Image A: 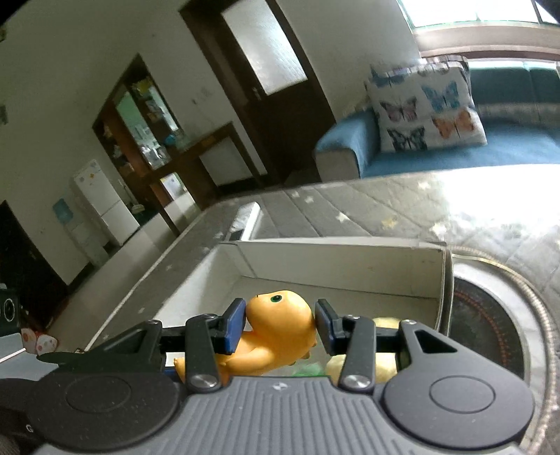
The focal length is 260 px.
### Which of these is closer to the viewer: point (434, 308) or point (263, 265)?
point (434, 308)

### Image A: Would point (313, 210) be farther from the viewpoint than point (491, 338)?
yes

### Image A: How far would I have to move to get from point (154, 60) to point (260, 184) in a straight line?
around 1880 mm

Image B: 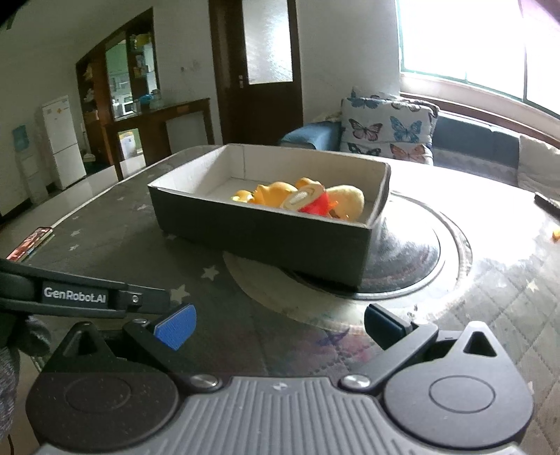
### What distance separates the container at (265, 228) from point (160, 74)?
around 3052 mm

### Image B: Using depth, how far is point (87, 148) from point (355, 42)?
around 4458 mm

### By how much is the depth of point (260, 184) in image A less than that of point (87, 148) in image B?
833 mm

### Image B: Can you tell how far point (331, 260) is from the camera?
around 241 mm

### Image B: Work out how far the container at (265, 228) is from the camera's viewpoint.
around 251 mm

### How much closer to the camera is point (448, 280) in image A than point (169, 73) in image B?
2043 mm

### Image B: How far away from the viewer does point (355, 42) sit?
around 1447 mm

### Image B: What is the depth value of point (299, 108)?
around 1945 mm

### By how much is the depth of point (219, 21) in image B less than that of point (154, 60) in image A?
316 mm

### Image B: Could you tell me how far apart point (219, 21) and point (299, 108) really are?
around 1230 mm

